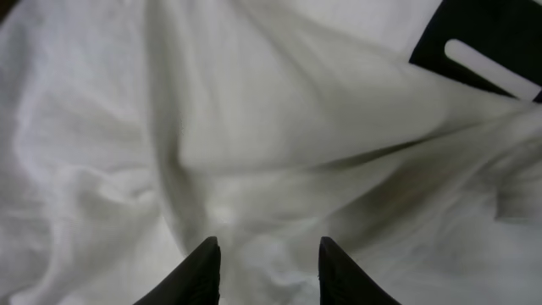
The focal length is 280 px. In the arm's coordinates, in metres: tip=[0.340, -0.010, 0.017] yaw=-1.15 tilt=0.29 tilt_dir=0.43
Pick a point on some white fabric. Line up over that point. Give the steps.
White fabric: at (238, 119)
Going straight down, the gripper lands at: (270, 216)
Error right in the picture ≈ -0.013 m
Error up in the picture ≈ 0.043 m
Picture right, in the arm's axes = (cos(yaw), sin(yaw)) = (cos(-1.15), sin(-1.15)) = (0.408, -0.913)
Picture up, in the arm's axes = (-sin(yaw), cos(yaw)) = (0.913, 0.408)
Move = error right × picture right + error up × picture up = -0.013 × (0.408, -0.913) + 0.043 × (0.913, 0.408) = (0.034, 0.029) m
Goal = tip + move = (0.340, -0.010) + (0.034, 0.029) = (0.374, 0.019) m
Length of the move = √(0.034² + 0.029²) = 0.045 m
Lined up before moving (within 0.02 m)? 0.045 ≥ 0.02, so no
